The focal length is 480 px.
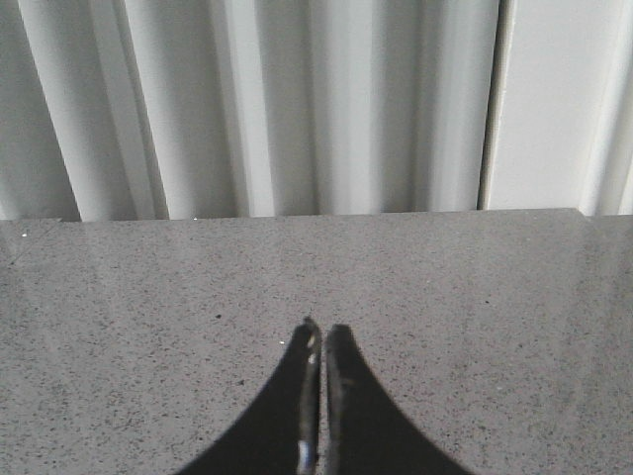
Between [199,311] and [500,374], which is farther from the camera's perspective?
[199,311]

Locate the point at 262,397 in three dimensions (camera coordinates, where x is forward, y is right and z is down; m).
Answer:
(0.082, -0.010, 0.029)

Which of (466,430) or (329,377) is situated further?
(466,430)

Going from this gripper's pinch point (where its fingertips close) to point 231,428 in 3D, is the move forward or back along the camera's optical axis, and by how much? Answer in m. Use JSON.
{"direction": "back", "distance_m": 0.044}

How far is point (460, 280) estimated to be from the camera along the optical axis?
1.616 ft

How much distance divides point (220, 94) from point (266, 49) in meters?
0.09

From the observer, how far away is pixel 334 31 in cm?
56.5

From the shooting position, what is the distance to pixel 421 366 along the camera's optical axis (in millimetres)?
388

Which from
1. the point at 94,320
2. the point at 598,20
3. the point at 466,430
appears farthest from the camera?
the point at 598,20

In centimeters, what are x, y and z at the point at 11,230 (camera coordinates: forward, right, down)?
(65.1, -41.1, 0.4)

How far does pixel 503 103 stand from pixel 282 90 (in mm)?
262

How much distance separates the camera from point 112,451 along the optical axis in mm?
334

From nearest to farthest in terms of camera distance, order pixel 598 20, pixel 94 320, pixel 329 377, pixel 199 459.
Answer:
pixel 199 459, pixel 329 377, pixel 94 320, pixel 598 20

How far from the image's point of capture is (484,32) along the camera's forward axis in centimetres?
53.6

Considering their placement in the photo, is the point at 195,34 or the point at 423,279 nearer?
the point at 423,279

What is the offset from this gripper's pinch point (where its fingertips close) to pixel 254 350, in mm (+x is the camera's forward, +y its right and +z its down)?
(299, -57, 74)

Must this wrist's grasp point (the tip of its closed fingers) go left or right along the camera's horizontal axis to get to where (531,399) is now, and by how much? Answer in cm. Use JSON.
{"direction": "right", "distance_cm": 15.2}

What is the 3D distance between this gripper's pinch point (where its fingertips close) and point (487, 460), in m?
0.25

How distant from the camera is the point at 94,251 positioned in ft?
1.92

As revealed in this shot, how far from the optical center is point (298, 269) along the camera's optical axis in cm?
52.7

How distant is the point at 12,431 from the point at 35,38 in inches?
17.31

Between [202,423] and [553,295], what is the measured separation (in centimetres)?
33.4

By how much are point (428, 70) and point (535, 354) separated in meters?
0.34

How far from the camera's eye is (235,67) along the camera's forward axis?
1.920 feet

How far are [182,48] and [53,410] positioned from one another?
0.41 meters

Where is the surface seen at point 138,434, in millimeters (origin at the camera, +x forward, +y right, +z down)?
(346, -128, 147)

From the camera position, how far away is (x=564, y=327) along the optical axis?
1.380 feet
